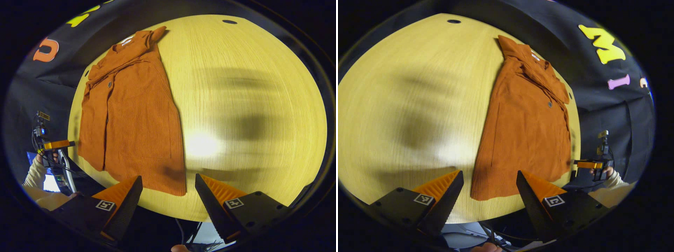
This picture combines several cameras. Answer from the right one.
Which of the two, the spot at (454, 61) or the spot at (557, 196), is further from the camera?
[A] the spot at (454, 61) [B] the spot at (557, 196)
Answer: [A] the spot at (454, 61)
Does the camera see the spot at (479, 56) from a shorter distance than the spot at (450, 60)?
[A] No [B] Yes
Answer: [A] No
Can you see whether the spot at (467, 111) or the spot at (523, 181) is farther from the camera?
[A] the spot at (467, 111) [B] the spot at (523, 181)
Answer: [A] the spot at (467, 111)
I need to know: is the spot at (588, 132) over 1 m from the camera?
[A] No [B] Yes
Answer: [A] No
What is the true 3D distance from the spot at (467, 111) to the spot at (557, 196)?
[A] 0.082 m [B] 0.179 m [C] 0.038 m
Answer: [B] 0.179 m
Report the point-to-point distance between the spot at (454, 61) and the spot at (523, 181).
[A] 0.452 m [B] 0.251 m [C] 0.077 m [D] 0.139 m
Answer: [B] 0.251 m
